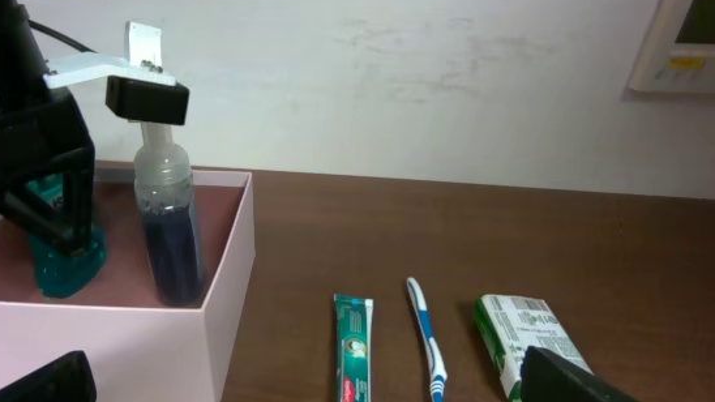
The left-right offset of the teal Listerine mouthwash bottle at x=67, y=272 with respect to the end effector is 20.0 cm left.
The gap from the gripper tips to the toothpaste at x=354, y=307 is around 26.7 cm.
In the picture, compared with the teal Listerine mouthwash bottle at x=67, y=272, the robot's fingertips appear lower.
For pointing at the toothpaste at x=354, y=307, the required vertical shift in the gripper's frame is down.
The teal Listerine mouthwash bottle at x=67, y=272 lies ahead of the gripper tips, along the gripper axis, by 23.9 cm.
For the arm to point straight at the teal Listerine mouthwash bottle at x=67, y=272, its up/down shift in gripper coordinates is 12.2 cm down.
